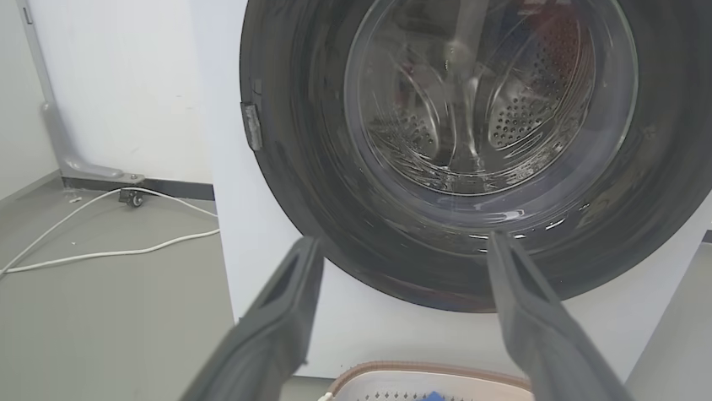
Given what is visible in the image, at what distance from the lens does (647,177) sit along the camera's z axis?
39.6 centimetres

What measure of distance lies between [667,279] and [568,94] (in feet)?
0.934

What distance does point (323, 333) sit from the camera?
608mm

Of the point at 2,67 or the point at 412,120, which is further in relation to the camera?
the point at 2,67

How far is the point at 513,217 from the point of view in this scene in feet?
1.628

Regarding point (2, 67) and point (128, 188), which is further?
point (128, 188)

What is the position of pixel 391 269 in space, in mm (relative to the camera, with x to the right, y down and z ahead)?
(42, 83, 492)

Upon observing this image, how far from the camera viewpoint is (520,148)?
19.36 inches

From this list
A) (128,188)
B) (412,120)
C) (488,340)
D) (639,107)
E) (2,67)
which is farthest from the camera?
(128,188)

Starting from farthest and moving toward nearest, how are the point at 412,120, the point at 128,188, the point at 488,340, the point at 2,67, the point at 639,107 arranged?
1. the point at 128,188
2. the point at 2,67
3. the point at 488,340
4. the point at 412,120
5. the point at 639,107

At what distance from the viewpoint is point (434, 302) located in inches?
19.64

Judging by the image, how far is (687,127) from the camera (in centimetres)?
36.1

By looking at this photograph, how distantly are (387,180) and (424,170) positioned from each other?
4.9cm

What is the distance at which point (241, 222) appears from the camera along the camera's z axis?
54.1 cm

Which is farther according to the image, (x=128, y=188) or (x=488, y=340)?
(x=128, y=188)

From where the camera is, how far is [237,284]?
59.1 cm

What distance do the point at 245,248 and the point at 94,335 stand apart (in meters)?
0.439

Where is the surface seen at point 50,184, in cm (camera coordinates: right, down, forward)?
(-82.2, -4.1, 124.0)

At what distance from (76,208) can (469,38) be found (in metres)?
1.155

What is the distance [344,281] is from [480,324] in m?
0.201

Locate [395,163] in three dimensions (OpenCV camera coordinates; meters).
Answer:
(0.048, -0.045, 0.510)

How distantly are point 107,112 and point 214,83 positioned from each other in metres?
0.867

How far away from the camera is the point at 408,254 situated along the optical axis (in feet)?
1.596
